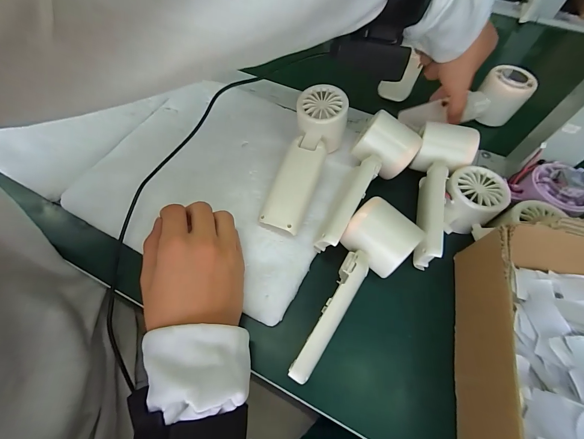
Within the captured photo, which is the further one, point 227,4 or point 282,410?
point 282,410

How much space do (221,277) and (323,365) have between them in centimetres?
11.6

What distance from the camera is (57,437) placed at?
0.690 ft

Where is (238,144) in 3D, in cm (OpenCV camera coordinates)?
(-6.4, -9.0, 32.9)

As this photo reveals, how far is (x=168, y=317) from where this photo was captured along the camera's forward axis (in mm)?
192

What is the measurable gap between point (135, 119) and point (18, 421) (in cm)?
30.8

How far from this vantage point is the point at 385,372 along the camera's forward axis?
231mm

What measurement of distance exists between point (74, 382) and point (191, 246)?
0.173m

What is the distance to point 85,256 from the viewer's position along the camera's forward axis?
27.1 cm

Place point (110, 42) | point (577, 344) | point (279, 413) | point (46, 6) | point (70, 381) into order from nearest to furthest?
point (46, 6) < point (110, 42) < point (577, 344) < point (70, 381) < point (279, 413)

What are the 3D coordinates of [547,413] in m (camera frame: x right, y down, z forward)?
(0.178, 0.135, 0.190)

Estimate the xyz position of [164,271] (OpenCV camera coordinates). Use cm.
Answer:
(-9.3, 3.8, 19.9)

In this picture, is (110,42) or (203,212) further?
(203,212)

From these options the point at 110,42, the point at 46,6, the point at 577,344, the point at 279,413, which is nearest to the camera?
the point at 46,6

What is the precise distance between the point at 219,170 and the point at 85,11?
0.170m

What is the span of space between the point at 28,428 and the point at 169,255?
6.55 inches

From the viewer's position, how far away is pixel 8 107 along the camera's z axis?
18.4 centimetres

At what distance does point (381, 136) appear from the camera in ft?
0.923

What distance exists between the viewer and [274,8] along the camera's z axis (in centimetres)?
18.5

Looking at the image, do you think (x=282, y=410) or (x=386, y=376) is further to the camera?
(x=282, y=410)

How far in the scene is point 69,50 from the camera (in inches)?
6.48

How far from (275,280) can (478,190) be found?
212mm

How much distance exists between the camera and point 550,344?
205 millimetres
